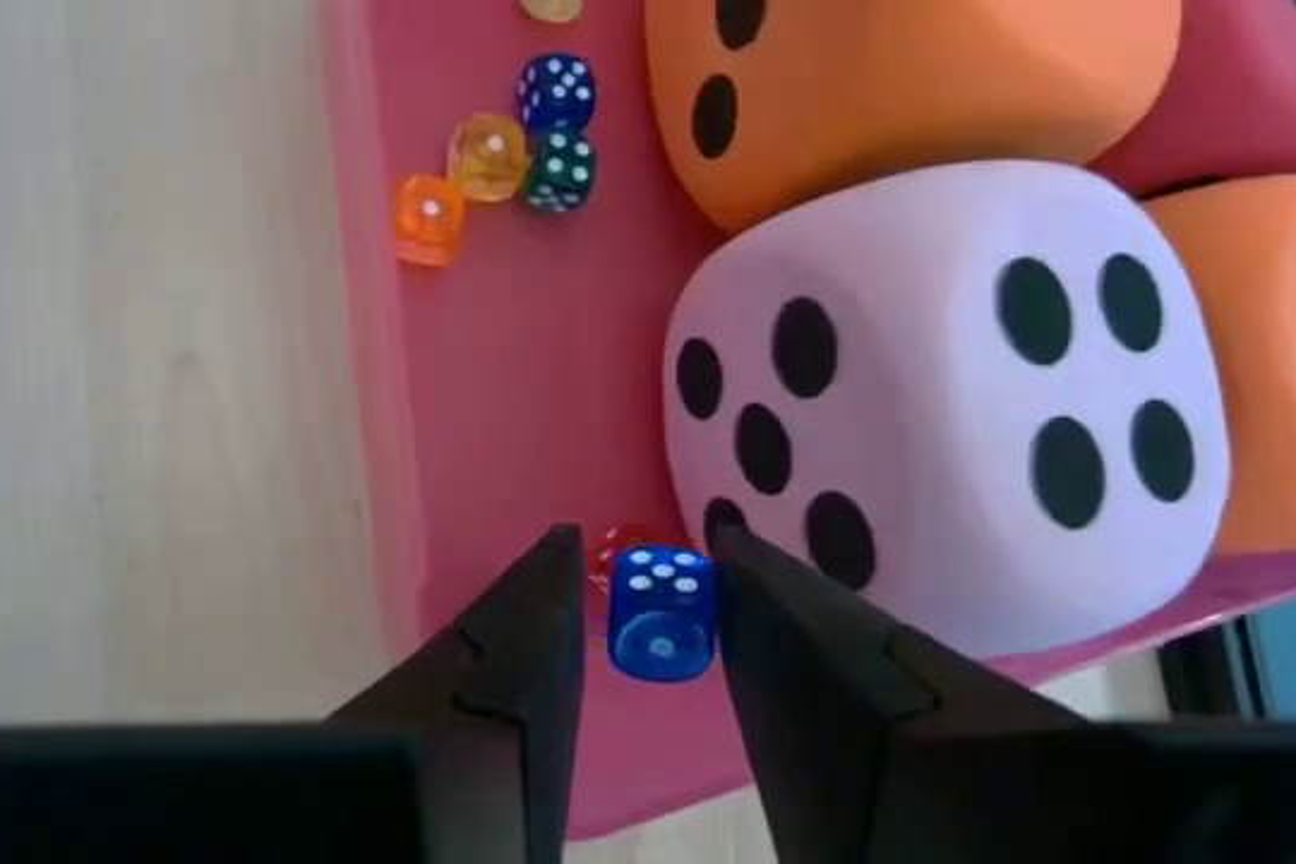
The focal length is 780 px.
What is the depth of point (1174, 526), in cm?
13.0
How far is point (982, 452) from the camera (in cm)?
11.7
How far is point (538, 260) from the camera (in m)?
0.180
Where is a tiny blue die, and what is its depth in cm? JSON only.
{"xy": [661, 610], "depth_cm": 10.0}
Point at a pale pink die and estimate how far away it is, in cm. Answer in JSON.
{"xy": [937, 409], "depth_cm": 11.7}
